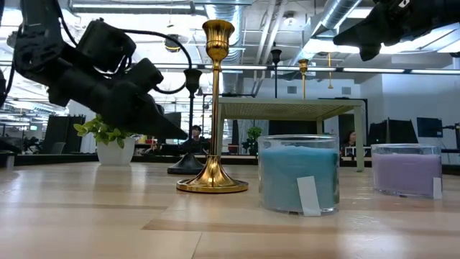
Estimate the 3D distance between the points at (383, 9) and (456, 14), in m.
0.110
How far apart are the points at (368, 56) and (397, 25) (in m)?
0.097
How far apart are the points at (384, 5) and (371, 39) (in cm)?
8.4
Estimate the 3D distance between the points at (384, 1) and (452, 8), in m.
0.092
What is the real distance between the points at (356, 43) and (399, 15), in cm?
6.6
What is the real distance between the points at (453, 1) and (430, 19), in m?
0.035
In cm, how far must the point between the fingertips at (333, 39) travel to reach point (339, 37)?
1.0
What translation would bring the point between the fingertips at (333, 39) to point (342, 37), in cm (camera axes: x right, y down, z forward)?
1.0, 0.0, -0.9
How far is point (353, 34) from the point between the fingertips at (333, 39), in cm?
3.1
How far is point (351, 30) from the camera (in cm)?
38.7
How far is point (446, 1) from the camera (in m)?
0.350
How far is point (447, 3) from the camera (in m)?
0.350
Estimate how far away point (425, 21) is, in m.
0.361
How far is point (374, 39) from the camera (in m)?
0.374
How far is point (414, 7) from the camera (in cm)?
30.0
